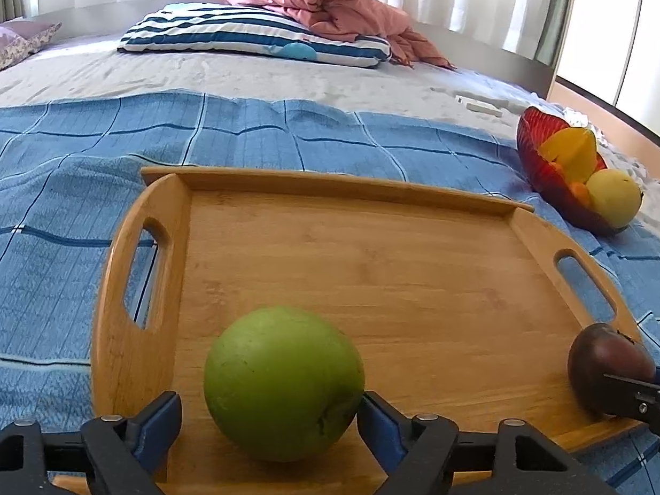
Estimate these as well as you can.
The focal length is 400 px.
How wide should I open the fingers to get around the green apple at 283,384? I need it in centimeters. 5.5 centimeters.
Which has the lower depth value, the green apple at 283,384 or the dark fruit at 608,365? The green apple.
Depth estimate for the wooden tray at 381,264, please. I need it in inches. 10.3 inches.
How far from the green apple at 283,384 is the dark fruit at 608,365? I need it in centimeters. 18.4 centimeters.
